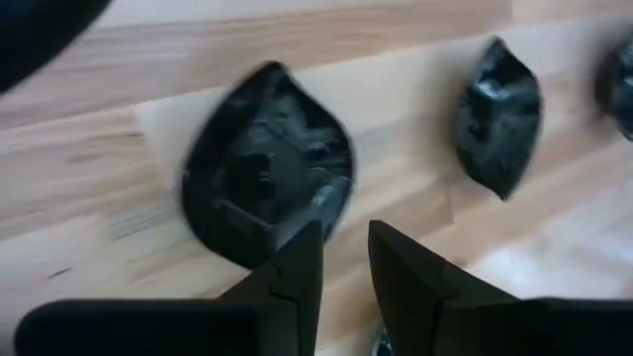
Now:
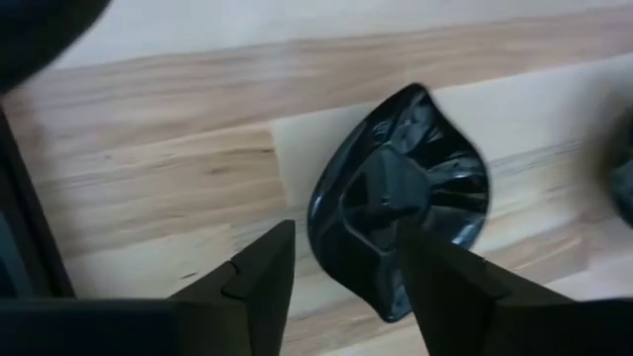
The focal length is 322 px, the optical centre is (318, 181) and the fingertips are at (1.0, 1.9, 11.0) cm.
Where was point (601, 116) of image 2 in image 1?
[445, 90]
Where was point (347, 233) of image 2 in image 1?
[231, 210]
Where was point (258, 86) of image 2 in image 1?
[119, 70]
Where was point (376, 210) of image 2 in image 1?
[255, 185]
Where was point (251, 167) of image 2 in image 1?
[120, 152]
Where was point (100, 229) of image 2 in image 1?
out of view
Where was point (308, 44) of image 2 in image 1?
[171, 27]
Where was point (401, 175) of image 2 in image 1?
[274, 150]
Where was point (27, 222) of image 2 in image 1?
out of view
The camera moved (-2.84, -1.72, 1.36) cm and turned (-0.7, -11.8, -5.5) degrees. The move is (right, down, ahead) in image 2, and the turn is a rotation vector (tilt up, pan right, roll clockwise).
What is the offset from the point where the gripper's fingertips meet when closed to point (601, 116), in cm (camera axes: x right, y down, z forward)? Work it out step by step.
In image 1: (445, 90)
Lens distortion: small
Without the rotation = (445, 90) rotated by (0.7, 11.8, 5.5) degrees = (540, 92)
Shift in x = 540 − 601 = -61 px
Pixels from centre = 540 − 318 = 222 px
Depth = (focal length × move right − pixels from centre × move ahead) ÷ shift = (322 × (-2.84) − 222 × 1.36) ÷ (-61) = (-914.48 − 301.92) ÷ (-61) = -1216.4 ÷ (-61) = 19.9 cm
Right of the camera ≈ 17.7 cm
Down from the camera ≈ -4.1 cm
From the fingertips = (right, down, depth) − fingertips = (17.7, -4.1, 19.9) − (1.0, 1.9, 11.0) = (16.7, -6.0, 8.9) cm
Between the fingers? no
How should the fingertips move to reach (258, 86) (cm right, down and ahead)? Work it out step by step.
In image 1: (119, 70)
Lens distortion: small
Without the rotation = (119, 70) rotated by (0.7, 11.8, 5.5) degrees = (211, 62)
Shift in x = 211 − 258 = -47 px
Pixels from centre = 211 − 318 = -107 px
Depth = (focal length × move right − pixels from centre × move ahead) ÷ shift = (322 × (-2.84) − (-107) × 1.36) ÷ (-47) = (-914.48 − (-145.52)) ÷ (-47) = -768.96 ÷ (-47) = 16.4 cm
Right of the camera = (x − centre x) × depth ÷ focal length = (258 − 318) × 16.4 ÷ 322 = -3.1 cm
Down from the camera = (y − centre y) × depth ÷ focal length = (86 − 181) × 16.4 ÷ 322 = -4.8 cm
From the fingertips = (right, down, depth) − fingertips = (-3.1, -4.8, 16.4) − (1.0, 1.9, 11.0) = (-4.1, -6.7, 5.4) cm
Between the fingers? no
